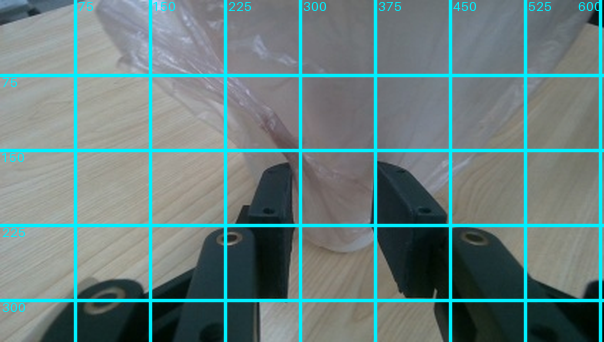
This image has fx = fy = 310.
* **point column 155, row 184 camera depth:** 212 mm
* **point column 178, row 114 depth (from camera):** 256 mm
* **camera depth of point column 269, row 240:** 76 mm
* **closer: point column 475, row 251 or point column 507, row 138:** point column 475, row 251
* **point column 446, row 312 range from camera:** 66 mm
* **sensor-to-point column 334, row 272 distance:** 176 mm
